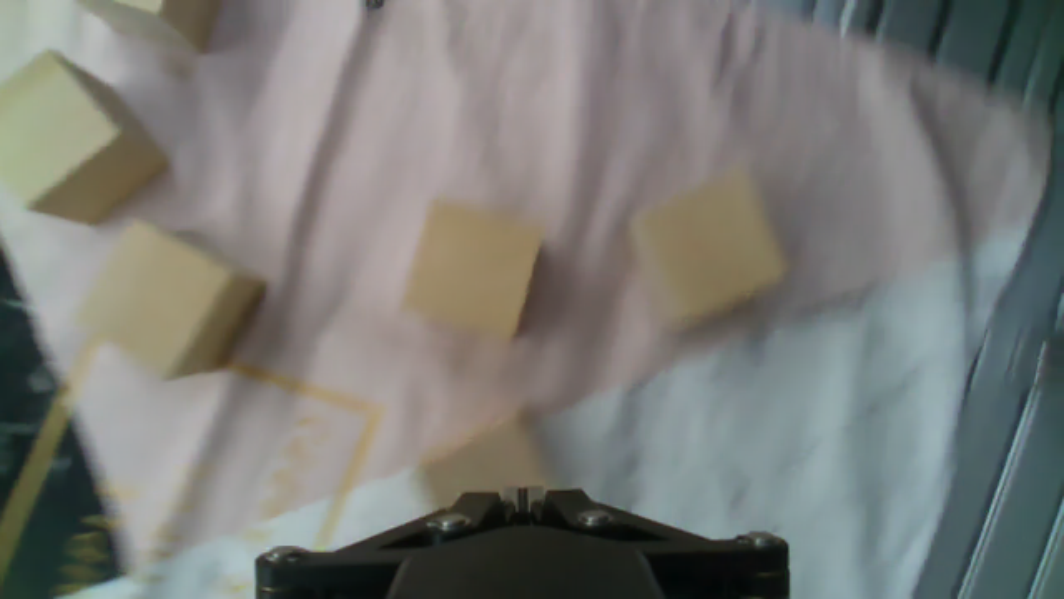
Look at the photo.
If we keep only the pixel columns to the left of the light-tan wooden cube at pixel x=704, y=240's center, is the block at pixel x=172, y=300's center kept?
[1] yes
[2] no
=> 1
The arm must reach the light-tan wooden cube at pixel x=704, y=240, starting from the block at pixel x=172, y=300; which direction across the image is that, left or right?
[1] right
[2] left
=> 1
